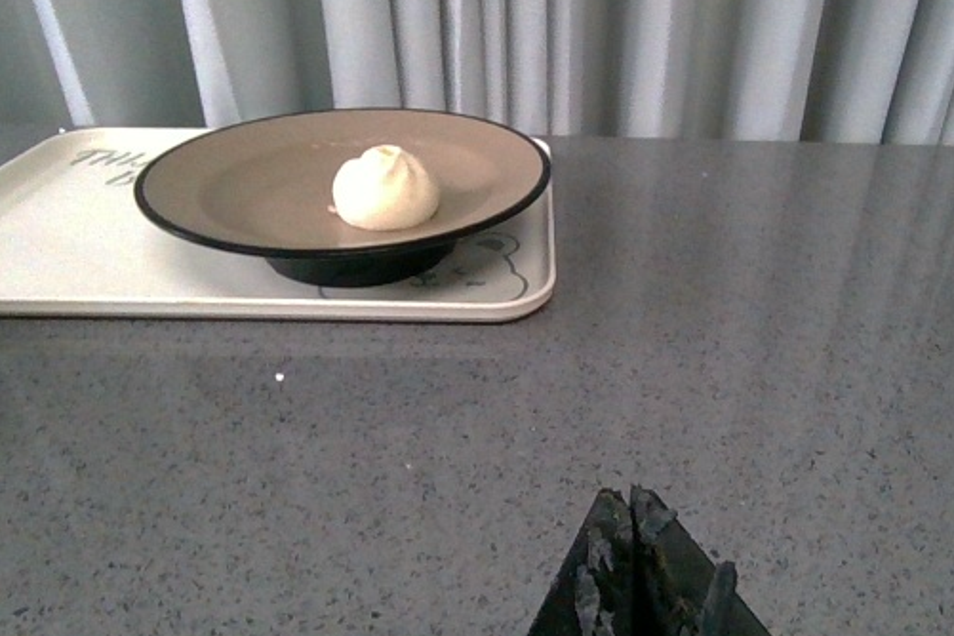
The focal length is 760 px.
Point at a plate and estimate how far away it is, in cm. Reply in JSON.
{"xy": [244, 187], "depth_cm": 45.4}
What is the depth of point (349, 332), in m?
0.38
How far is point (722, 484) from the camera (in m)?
0.29
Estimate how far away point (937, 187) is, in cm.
57.9
